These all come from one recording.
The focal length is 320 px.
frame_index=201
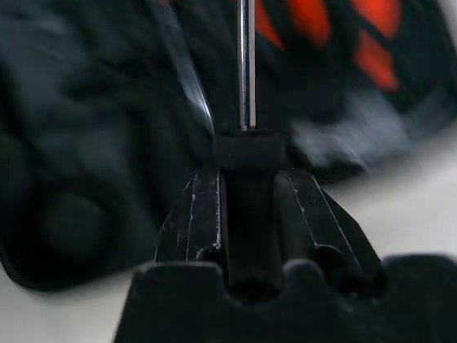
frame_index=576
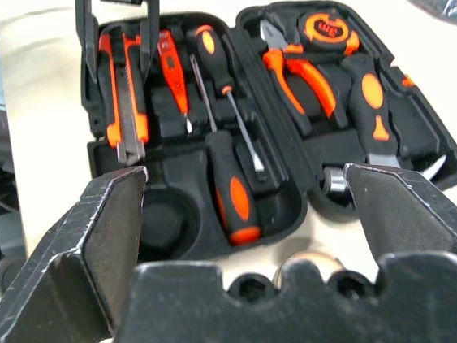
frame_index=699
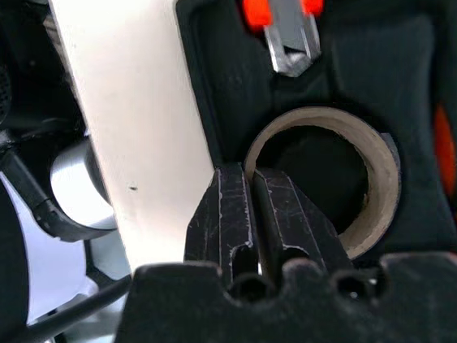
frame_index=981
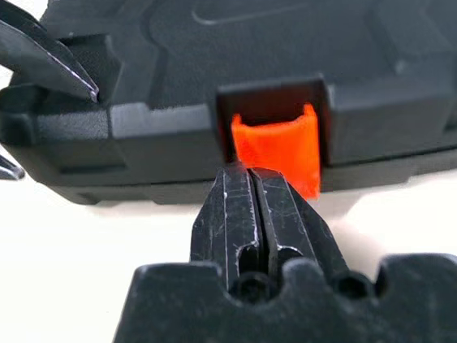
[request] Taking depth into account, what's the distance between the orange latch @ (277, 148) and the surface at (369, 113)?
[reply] Roughly 0.030 metres in a straight line.
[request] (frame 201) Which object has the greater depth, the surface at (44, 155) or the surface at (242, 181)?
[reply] The surface at (44, 155) is further away.
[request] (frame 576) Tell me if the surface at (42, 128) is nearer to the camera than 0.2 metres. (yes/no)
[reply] No.
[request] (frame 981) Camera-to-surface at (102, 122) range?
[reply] 0.116 metres, roughly.
